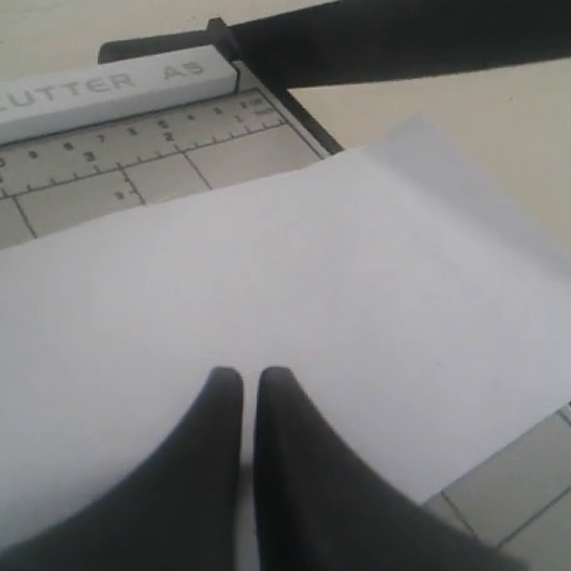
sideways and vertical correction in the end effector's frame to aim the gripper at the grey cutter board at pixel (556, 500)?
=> 0.066m to the right, 0.026m down
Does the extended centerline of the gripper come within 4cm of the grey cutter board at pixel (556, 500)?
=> no
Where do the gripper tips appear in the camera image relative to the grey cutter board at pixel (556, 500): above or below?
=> above
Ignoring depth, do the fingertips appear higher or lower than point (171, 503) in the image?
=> higher
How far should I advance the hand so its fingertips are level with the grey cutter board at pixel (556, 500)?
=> 0.013m
